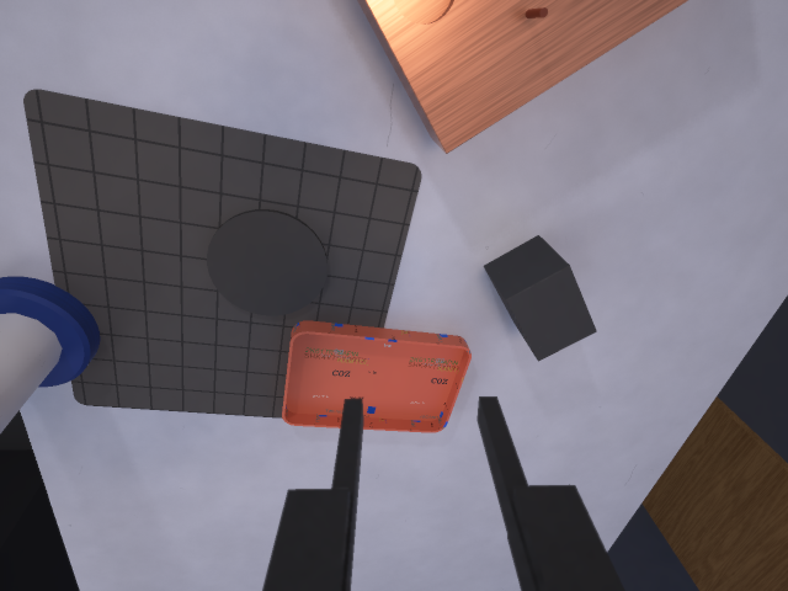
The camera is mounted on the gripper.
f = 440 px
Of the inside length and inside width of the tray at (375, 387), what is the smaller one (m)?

0.102 metres

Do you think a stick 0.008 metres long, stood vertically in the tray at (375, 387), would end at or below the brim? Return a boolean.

True

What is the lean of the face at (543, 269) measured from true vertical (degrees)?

0°

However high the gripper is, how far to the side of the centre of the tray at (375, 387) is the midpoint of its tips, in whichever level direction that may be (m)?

0.151 metres

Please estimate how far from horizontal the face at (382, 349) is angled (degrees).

0°

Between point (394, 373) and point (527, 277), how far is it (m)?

0.154 metres

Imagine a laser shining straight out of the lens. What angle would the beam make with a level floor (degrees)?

58°

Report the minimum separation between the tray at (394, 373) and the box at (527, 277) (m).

0.045 metres

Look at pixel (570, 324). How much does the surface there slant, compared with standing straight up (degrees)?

90°

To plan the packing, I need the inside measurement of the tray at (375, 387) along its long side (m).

0.152 metres

